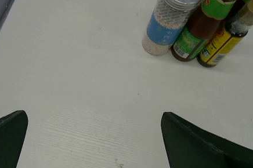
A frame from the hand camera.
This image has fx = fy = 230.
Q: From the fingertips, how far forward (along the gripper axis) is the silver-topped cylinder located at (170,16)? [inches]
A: Approx. 8.5 inches.
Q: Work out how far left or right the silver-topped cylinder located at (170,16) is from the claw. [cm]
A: 10.5 centimeters to the right.
